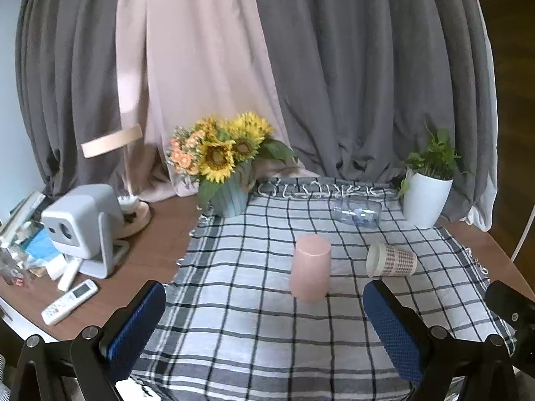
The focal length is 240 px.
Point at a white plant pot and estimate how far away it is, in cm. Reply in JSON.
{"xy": [426, 194], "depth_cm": 51.2}
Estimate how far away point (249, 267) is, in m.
0.481
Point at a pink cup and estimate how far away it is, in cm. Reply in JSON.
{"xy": [309, 282], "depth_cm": 37.3}
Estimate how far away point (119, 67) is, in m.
0.536
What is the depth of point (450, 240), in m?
0.495
